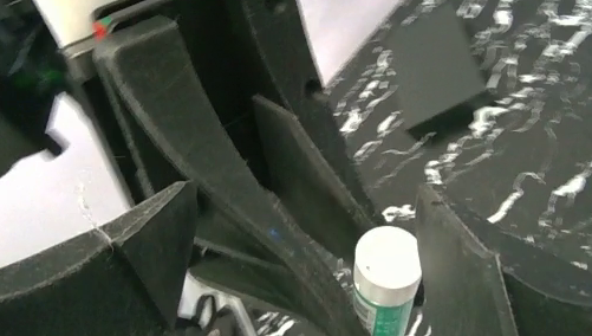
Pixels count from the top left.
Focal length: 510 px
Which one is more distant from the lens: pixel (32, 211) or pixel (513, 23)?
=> pixel (32, 211)
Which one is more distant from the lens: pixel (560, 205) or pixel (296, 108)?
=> pixel (560, 205)
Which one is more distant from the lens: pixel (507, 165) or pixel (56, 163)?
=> pixel (56, 163)
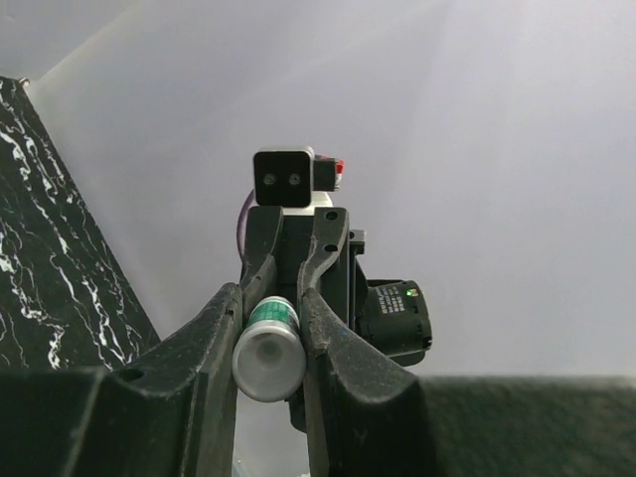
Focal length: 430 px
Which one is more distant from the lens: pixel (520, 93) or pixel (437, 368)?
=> pixel (437, 368)
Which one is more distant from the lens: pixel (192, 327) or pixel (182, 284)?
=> pixel (182, 284)
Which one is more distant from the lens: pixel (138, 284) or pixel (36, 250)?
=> pixel (138, 284)
